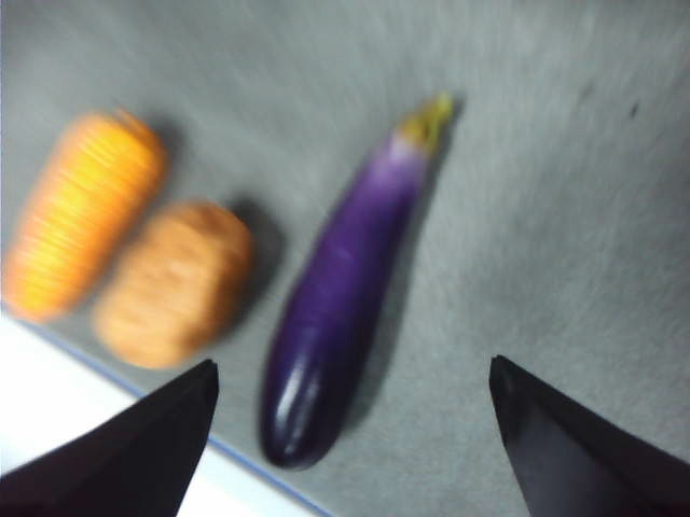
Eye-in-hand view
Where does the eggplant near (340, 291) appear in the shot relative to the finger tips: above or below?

Above

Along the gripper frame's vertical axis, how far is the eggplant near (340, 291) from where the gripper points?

Down 0.027 m

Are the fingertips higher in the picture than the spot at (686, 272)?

No

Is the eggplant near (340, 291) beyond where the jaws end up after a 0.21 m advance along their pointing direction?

No

